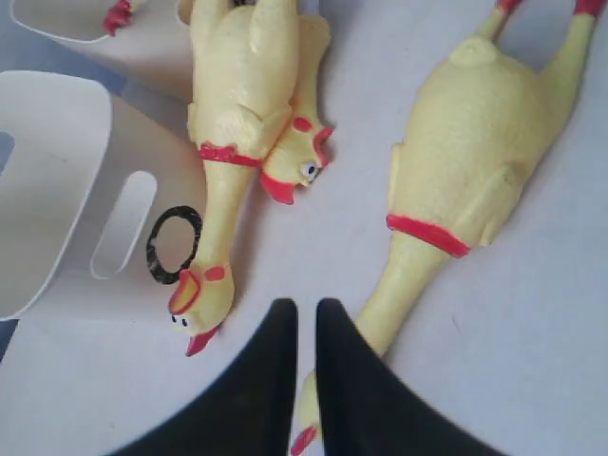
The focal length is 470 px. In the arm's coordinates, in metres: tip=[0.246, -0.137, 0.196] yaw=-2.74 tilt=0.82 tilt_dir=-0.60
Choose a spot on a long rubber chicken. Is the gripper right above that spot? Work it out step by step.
Long rubber chicken: at (488, 114)
Spot straight below the gripper: (470, 346)
Gap right in the picture ≈ 0.033 m
Gap up in the picture ≈ 0.123 m
Picture right, in the arm's axes = (cos(yaw), sin(yaw)) = (cos(-2.74), sin(-2.74)) = (-0.920, -0.391)
Picture up, in the arm's axes = (-sin(yaw), cos(yaw)) = (0.391, -0.920)
Move = gap right × picture right + gap up × picture up = 0.033 × (-0.920, -0.391) + 0.123 × (0.391, -0.920) = (0.018, -0.126) m
Target = tip + move = (0.246, -0.137) + (0.018, -0.126) = (0.264, -0.263) m
Distance to move = √(0.018² + (-0.126)²) = 0.127 m
Lined up (within 0.02 m)? 0.127 ≥ 0.02, so no
